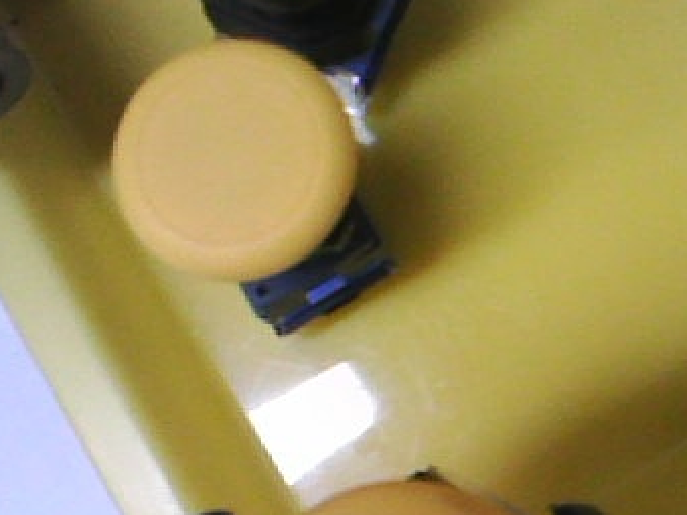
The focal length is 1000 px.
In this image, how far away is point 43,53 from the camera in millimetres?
251

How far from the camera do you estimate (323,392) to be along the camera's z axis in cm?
22.7

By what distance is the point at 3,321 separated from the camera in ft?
0.793

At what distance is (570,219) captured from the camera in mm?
228

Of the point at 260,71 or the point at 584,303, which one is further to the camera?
the point at 584,303

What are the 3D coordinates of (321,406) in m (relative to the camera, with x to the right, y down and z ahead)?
(-0.005, 0.034, 0.227)

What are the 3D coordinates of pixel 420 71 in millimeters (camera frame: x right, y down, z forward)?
(18, -44, 239)

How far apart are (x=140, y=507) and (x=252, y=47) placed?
94mm

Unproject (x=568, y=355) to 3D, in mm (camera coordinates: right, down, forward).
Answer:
(51, 22, 222)

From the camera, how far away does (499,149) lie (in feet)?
0.765

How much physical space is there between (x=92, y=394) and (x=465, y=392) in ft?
0.265

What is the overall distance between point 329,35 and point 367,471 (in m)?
0.095

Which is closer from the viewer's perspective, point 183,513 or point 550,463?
point 183,513

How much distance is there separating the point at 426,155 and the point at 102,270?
7.8 cm

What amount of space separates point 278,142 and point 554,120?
9.5 cm

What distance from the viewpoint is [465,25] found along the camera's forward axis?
0.786 feet

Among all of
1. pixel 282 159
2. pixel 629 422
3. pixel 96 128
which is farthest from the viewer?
pixel 96 128

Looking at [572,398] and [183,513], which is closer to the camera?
[183,513]

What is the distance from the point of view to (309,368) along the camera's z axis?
22.9 cm

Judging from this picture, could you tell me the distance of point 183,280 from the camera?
0.775ft

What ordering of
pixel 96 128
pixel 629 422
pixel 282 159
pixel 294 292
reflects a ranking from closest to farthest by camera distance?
1. pixel 282 159
2. pixel 294 292
3. pixel 629 422
4. pixel 96 128

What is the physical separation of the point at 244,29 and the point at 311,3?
22mm

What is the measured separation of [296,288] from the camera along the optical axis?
196 mm
